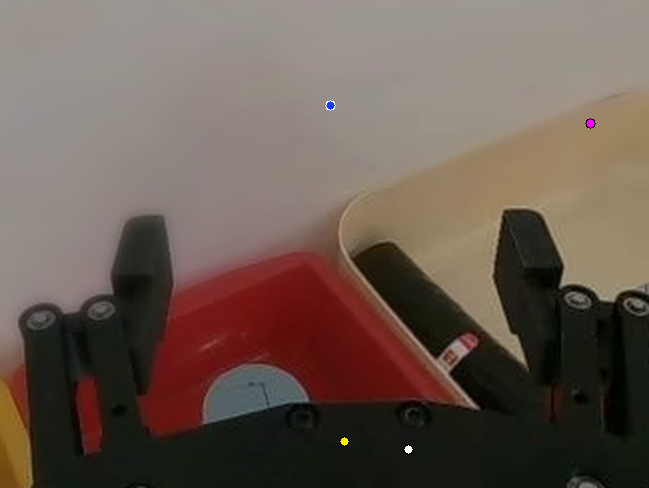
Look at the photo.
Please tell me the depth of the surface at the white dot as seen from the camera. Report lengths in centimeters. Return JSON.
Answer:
{"estimate_cm": 12.0}
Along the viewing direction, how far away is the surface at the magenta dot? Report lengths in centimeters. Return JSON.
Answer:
{"estimate_cm": 60.8}
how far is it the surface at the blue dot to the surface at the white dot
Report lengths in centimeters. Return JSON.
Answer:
{"estimate_cm": 33.6}
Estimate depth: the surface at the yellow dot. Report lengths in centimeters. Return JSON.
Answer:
{"estimate_cm": 12.1}
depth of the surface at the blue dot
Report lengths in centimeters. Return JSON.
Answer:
{"estimate_cm": 43.7}
